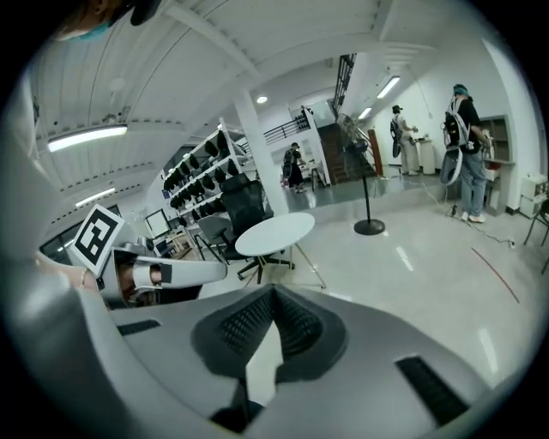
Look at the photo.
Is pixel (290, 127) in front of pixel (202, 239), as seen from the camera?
No
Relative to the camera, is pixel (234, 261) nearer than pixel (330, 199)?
Yes
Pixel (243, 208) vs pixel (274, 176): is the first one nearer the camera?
Yes
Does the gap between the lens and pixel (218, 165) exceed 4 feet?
Yes
